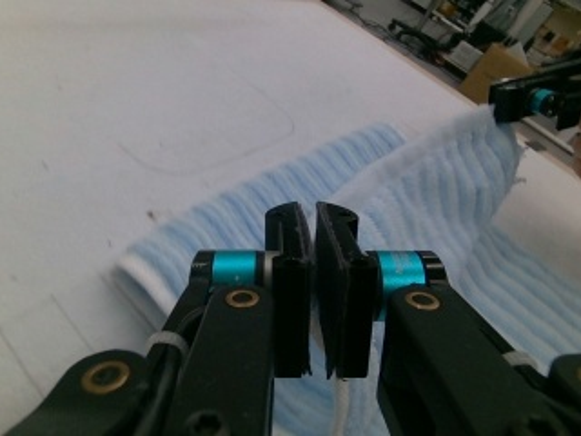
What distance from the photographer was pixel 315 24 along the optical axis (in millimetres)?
528

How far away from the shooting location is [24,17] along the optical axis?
268mm

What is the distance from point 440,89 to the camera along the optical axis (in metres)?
0.546

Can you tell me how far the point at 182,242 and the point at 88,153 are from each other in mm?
79

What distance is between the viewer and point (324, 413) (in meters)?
0.149

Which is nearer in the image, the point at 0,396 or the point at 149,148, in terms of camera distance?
the point at 0,396

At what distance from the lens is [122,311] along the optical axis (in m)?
0.153

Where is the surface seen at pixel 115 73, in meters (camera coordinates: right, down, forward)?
(-0.122, -0.100, 0.266)

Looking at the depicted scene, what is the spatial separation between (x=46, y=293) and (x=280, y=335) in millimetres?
112

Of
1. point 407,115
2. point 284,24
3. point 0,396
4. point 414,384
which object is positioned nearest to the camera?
point 414,384

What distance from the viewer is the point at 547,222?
1.244 ft

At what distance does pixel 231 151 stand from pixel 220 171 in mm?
25

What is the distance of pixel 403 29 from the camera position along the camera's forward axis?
338.9 centimetres

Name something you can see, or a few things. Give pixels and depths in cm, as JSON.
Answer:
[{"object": "towel", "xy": [445, 182], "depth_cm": 23.8}]

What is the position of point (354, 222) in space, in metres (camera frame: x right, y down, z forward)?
(0.017, 0.001, 0.103)

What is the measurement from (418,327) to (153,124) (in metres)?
0.222

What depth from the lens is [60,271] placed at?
0.154 meters

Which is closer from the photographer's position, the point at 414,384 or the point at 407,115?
the point at 414,384
